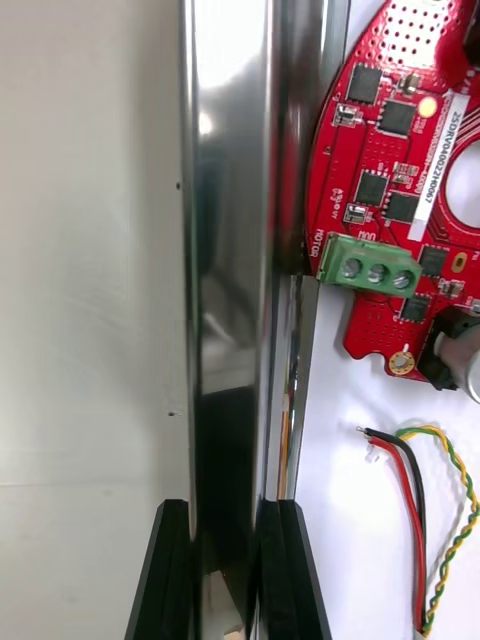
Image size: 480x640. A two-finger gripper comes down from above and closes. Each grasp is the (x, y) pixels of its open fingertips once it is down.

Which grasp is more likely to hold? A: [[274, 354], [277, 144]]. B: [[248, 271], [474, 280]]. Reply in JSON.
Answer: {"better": "B", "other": "misses"}

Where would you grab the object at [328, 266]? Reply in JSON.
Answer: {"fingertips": [[349, 328], [387, 197]]}

